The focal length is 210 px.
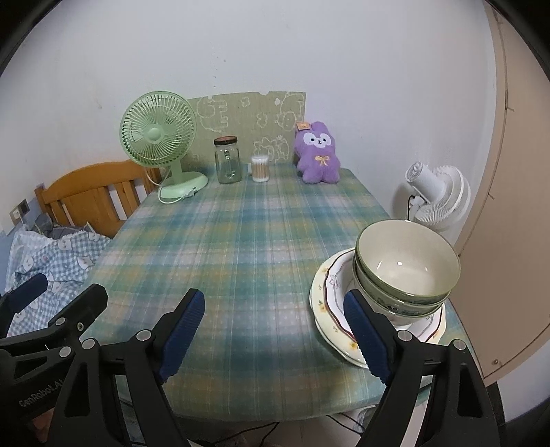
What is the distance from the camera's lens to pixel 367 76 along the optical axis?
20.92 inches

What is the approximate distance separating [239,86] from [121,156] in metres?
0.54

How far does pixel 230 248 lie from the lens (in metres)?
0.40

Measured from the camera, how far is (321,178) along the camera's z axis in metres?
0.62

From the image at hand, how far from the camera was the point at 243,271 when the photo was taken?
0.35 metres

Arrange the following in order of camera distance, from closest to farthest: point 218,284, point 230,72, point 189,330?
1. point 189,330
2. point 218,284
3. point 230,72

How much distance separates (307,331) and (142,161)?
55.9 centimetres

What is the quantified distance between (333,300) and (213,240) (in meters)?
0.27

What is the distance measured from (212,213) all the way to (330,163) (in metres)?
0.37

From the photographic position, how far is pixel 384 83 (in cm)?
53.7

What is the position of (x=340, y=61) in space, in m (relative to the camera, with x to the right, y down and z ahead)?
(0.224, -0.582, 0.504)

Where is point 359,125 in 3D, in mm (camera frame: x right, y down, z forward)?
(311, -399, 649)

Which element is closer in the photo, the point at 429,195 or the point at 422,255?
the point at 422,255

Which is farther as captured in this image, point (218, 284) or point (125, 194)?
point (125, 194)

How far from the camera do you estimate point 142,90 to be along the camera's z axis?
1.671ft

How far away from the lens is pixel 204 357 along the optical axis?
0.749 ft

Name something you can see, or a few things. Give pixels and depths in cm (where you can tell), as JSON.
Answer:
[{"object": "glass jar", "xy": [227, 162]}, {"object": "purple plush toy", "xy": [318, 155], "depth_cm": 59.4}, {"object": "green desk fan", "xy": [158, 138], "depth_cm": 42.6}, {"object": "plaid-covered table", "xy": [241, 241], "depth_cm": 41.2}, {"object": "cotton-swab tub", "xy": [260, 169], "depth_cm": 60.9}, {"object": "white fan", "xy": [433, 193], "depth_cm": 59.8}]

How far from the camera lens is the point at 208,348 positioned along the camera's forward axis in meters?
0.24
